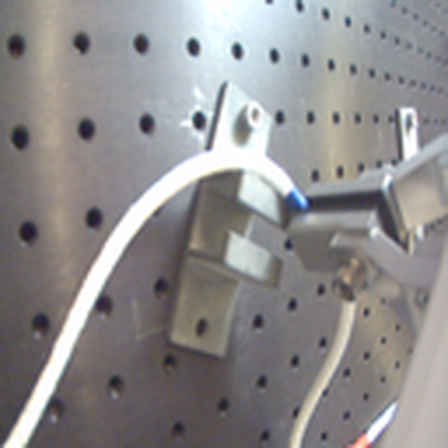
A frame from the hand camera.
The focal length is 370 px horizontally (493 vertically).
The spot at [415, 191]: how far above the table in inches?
Its height is 3.2 inches.
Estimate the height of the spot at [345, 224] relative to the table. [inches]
It's 2.5 inches up.
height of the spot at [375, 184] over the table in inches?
It's 2.7 inches up.
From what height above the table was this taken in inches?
The camera is at 5.1 inches.
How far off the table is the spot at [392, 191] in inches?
Its height is 2.9 inches.
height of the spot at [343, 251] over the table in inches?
It's 2.5 inches up.
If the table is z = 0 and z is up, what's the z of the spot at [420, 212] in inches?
Its height is 3.3 inches.
